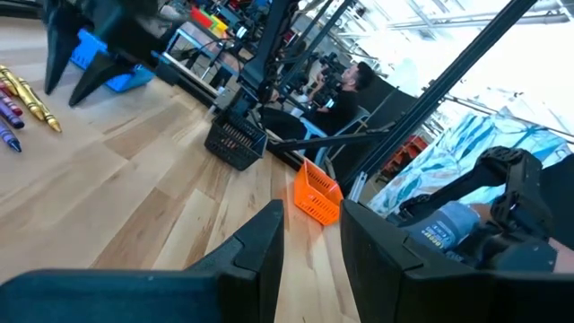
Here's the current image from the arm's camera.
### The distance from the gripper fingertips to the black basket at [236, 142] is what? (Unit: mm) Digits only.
435

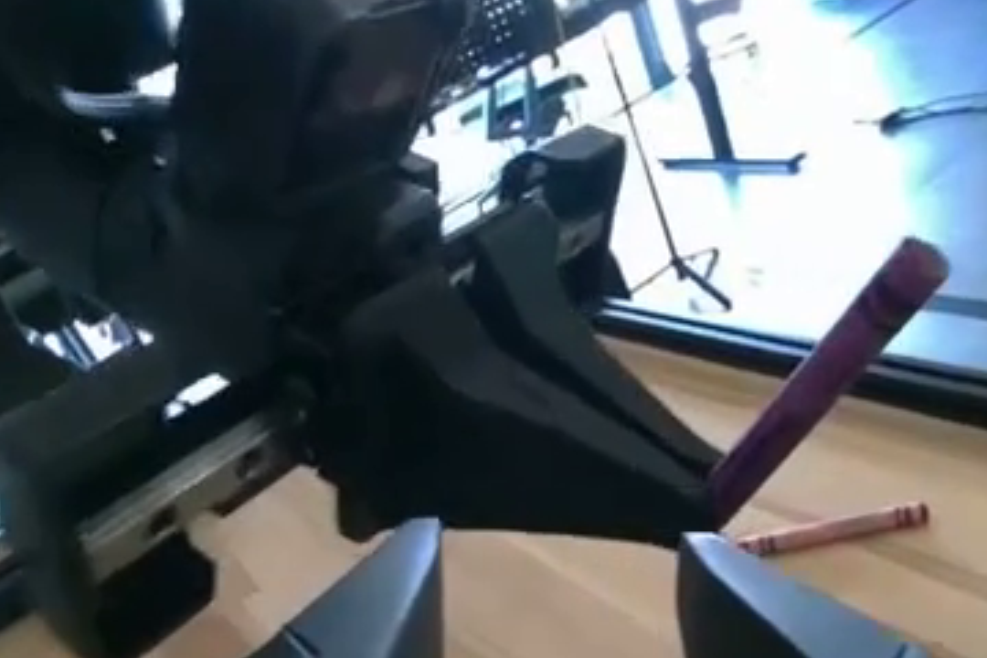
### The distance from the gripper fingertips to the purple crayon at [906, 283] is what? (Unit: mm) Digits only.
62

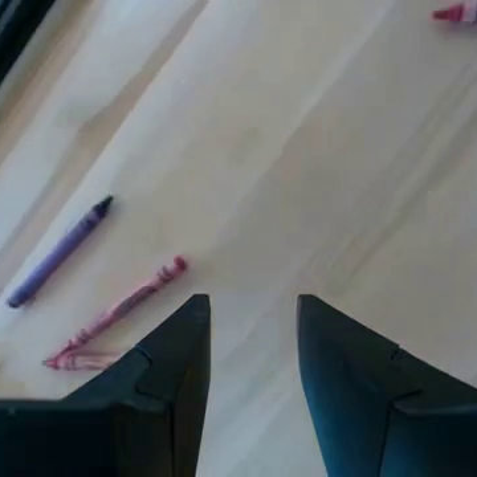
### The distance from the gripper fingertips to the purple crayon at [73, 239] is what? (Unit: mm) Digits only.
173

